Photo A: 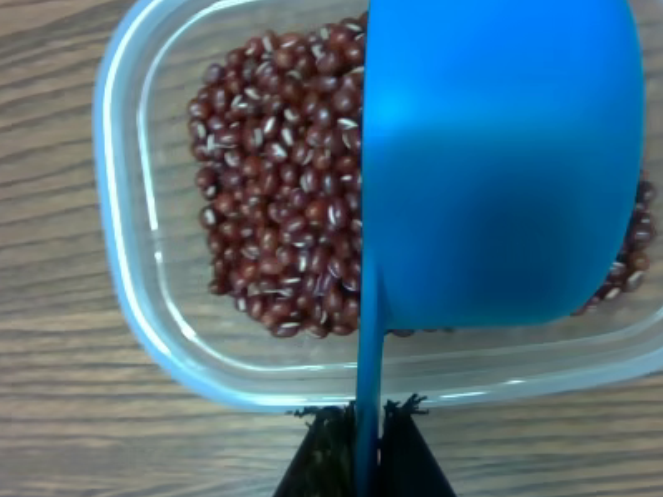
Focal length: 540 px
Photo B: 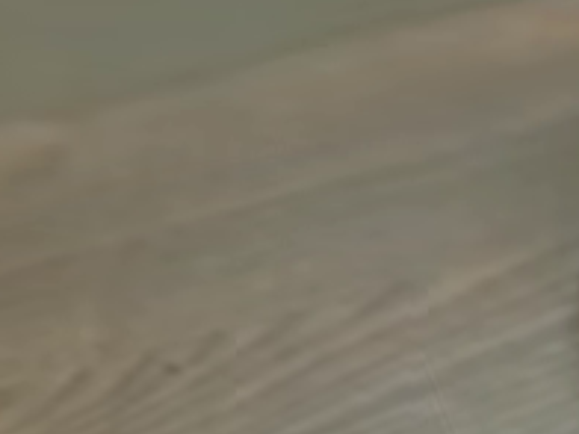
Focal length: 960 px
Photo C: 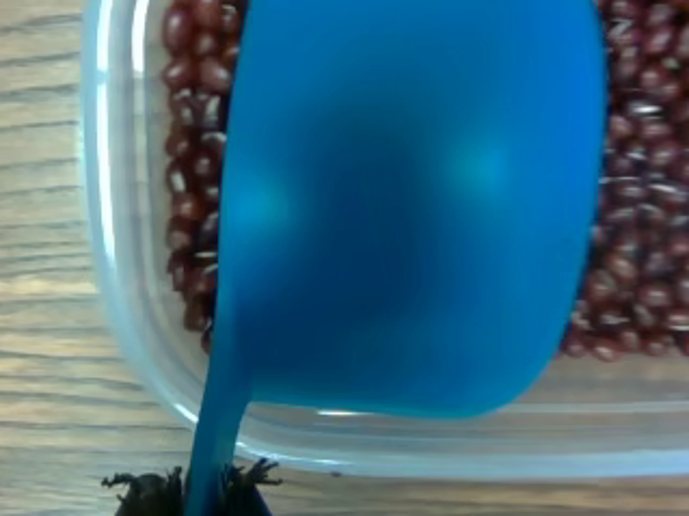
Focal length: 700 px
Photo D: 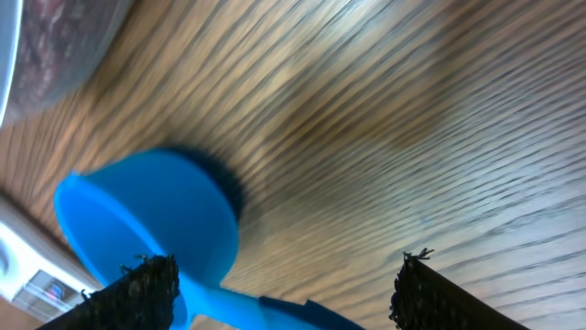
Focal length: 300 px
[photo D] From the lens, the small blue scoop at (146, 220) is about 12.1 centimetres away.
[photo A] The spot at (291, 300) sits 17.3 centimetres from the camera.
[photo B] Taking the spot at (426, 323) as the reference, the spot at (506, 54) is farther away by 17.5 centimetres.
